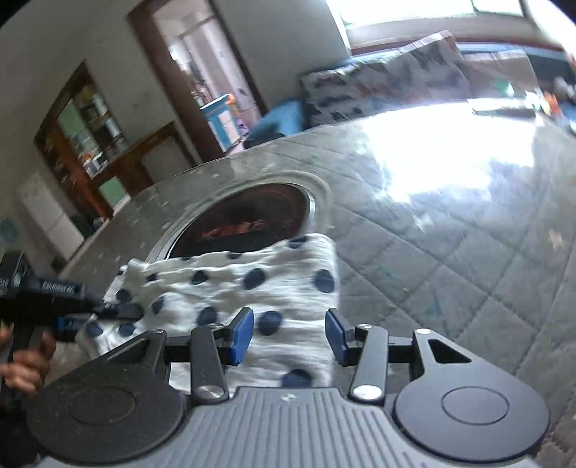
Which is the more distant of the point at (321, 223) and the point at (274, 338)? The point at (321, 223).
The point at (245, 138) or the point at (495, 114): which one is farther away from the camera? The point at (245, 138).
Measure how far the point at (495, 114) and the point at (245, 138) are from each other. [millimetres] 1164 millimetres.
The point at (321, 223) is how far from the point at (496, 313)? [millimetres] 203 millimetres.
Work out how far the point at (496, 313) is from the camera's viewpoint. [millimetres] 142 millimetres.
